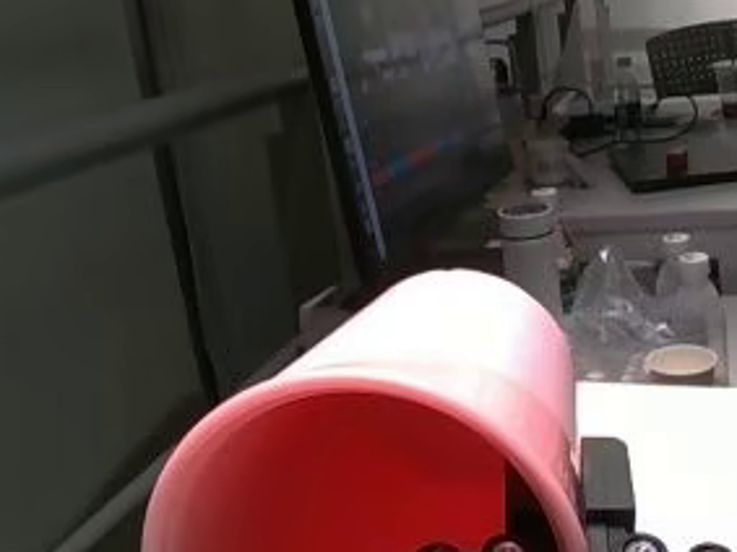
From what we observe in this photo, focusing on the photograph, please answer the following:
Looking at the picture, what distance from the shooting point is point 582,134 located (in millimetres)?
2269

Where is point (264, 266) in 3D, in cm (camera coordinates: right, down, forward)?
(-16.2, -1.8, 169.3)

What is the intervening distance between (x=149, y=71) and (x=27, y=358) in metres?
0.438

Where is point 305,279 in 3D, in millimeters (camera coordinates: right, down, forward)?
(-82, 3, 1448)

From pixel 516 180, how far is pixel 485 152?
0.413 m

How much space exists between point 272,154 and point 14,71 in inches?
13.44

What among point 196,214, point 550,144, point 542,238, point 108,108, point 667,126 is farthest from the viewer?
point 667,126

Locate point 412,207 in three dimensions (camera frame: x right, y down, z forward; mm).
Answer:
(53, -81, 1180)

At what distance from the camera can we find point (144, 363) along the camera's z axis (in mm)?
1397

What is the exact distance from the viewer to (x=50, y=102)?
1237 millimetres

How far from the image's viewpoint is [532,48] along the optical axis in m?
2.887

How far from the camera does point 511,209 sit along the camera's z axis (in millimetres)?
1231

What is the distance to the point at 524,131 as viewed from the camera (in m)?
2.214

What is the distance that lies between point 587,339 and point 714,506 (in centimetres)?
58.8

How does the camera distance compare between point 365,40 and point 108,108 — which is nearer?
point 365,40

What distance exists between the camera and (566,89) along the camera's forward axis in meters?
2.427

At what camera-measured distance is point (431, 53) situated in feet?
4.319

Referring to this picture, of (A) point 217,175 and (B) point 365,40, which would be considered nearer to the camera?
(B) point 365,40

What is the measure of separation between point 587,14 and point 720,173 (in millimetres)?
1762

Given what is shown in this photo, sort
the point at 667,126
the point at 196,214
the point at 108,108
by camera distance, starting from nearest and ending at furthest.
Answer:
1. the point at 108,108
2. the point at 196,214
3. the point at 667,126

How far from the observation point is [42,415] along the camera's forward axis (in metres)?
1.218

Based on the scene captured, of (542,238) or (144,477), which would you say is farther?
(542,238)

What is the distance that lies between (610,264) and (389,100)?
13.75 inches
